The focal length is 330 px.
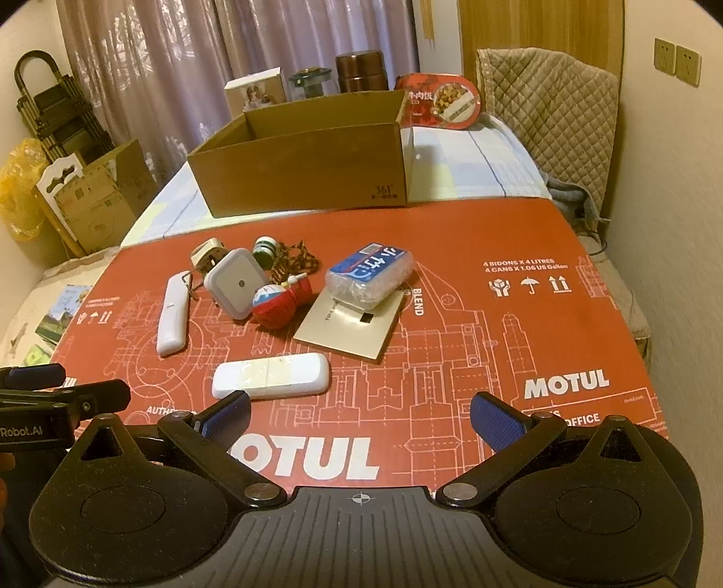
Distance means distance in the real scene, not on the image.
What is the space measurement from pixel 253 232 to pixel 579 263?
1.503ft

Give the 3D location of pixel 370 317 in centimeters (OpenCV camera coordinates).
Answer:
(0.9, 0.4, 32.9)

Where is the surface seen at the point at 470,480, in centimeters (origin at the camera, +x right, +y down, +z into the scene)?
(2.3, 3.4, 6.1)

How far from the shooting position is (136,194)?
110.8cm

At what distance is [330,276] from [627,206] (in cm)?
93.6

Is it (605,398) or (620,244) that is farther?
(620,244)

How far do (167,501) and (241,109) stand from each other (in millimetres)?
802

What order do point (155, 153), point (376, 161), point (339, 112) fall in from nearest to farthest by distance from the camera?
point (376, 161) → point (339, 112) → point (155, 153)

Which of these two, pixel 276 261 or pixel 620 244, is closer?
pixel 276 261

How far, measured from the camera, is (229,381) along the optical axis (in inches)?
11.59

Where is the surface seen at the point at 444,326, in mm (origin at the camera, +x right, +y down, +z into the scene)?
(81, 13, 320)

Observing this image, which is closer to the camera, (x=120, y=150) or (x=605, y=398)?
(x=605, y=398)

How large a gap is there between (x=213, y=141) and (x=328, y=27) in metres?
1.178

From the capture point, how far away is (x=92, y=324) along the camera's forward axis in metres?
0.408

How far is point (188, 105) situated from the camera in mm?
1373

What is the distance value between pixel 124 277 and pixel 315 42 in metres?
1.381

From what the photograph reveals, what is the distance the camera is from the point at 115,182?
0.977 metres

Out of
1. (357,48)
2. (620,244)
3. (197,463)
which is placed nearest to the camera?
(197,463)

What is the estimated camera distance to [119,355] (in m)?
0.358

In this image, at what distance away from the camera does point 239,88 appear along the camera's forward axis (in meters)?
0.593

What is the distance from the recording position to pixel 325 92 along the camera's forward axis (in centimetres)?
65.2

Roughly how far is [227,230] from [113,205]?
3.256 feet

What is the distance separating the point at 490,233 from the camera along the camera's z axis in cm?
40.5
